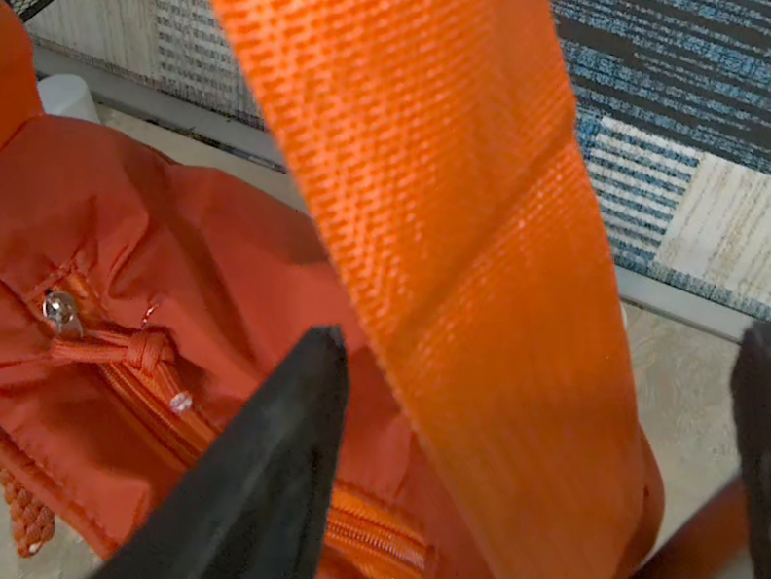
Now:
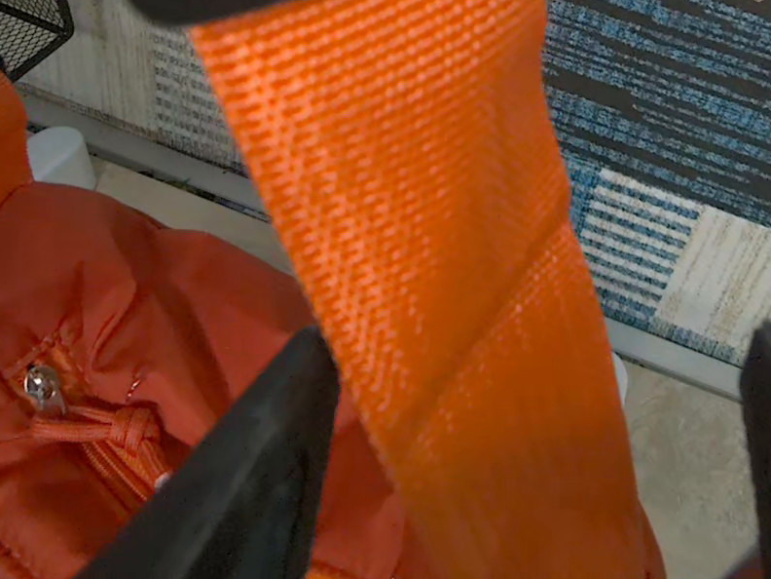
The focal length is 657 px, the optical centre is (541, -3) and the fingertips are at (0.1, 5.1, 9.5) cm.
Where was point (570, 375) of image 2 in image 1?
[574, 295]
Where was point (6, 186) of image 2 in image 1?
[17, 118]
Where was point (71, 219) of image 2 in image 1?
[83, 152]
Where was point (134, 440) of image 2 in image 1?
[150, 362]
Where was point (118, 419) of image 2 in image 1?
[134, 342]
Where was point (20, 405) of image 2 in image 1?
[40, 328]
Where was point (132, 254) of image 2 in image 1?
[144, 188]
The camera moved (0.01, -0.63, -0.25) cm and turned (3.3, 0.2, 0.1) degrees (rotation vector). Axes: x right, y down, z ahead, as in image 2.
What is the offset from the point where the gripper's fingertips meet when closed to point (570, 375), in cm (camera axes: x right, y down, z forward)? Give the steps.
Match in image 1: (574, 295)
Lens distortion: small, but non-square pixels can throw off triangulation
Depth by eye ≈ 10.3 cm
Right of the camera ≈ 0.5 cm
Down from the camera ≈ 5.5 cm
Offset = (right, down, depth) − fingertips = (0.5, 5.5, 10.3) − (0.1, 5.1, 9.5) = (0.4, 0.4, 0.8) cm
Between the fingers? yes
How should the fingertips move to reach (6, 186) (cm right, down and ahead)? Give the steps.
Match in image 1: (17, 118)
Lens distortion: small, but non-square pixels can throw off triangulation
Depth by eye ≈ 23.0 cm
Right of the camera ≈ -18.8 cm
Down from the camera ≈ 6.2 cm
Offset = (right, down, depth) − fingertips = (-18.8, 6.2, 23.0) − (0.1, 5.1, 9.5) = (-18.9, 1.1, 13.5) cm
Between the fingers? no
